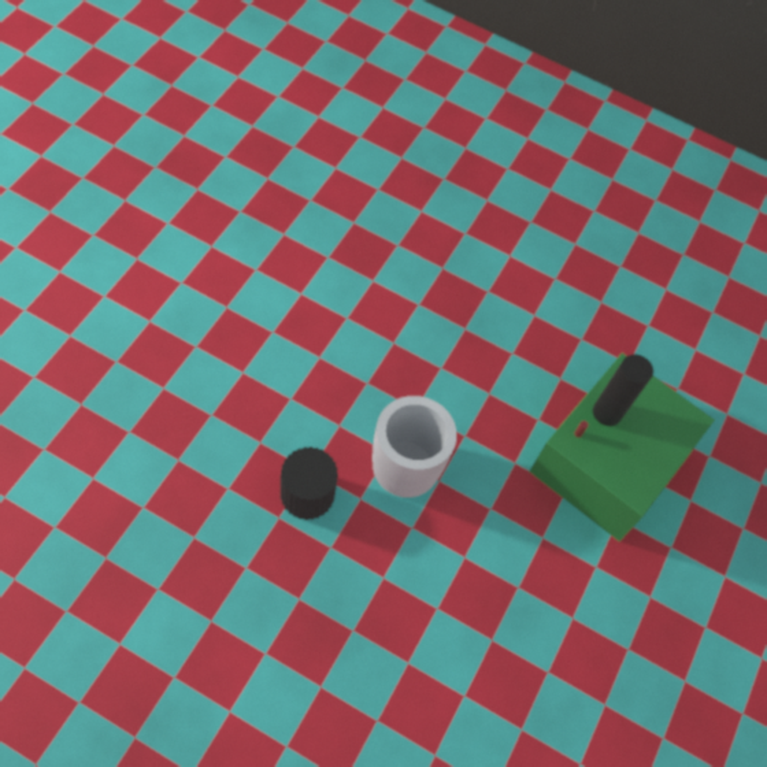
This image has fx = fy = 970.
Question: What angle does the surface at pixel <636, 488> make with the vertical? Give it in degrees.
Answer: 90°.

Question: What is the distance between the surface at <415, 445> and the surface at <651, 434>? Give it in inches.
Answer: 5 in.

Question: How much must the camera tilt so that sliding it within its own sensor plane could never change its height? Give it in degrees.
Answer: 29°.

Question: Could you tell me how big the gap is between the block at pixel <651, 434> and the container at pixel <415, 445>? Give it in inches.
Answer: 2 in.

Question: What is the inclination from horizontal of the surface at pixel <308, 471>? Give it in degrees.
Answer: 0°.

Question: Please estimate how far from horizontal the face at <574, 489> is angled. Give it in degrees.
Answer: 90°.

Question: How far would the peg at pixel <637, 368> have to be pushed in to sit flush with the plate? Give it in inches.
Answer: 2 in.

